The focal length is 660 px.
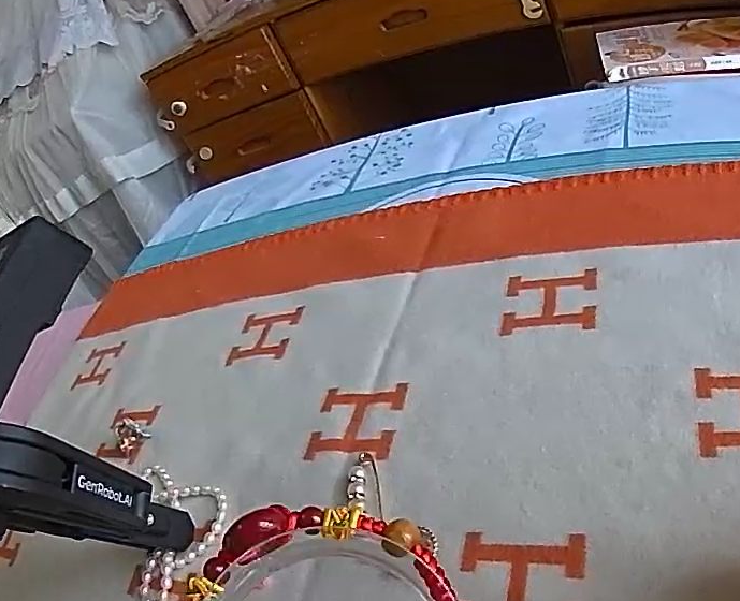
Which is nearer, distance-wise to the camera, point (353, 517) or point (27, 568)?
point (353, 517)

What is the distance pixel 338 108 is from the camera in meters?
1.32

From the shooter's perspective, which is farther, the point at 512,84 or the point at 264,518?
the point at 512,84

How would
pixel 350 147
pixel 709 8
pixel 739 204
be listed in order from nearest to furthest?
pixel 739 204
pixel 350 147
pixel 709 8

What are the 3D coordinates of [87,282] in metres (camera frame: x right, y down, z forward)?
(-0.765, -0.086, 1.688)

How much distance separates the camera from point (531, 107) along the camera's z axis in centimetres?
50.0

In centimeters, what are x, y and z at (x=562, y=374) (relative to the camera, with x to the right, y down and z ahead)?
(8.1, 3.0, 26.8)

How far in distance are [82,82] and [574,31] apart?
1033mm

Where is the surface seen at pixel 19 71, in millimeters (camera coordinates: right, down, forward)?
(-872, -630, 1425)

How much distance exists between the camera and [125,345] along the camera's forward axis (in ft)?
1.58

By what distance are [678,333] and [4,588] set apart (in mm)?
402

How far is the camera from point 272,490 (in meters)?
0.29

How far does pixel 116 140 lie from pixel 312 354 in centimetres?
127.4

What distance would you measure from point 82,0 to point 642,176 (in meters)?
1.44

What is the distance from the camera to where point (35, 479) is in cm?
17.4

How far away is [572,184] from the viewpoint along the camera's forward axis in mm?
379

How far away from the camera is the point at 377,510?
0.25 m

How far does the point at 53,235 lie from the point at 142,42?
4.745 ft

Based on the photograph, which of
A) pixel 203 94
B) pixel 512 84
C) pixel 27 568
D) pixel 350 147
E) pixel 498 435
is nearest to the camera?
pixel 498 435

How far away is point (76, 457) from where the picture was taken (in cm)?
18.9

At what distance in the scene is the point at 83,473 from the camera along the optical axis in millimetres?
190

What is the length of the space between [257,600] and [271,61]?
117.9cm

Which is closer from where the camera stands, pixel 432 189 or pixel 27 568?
pixel 27 568
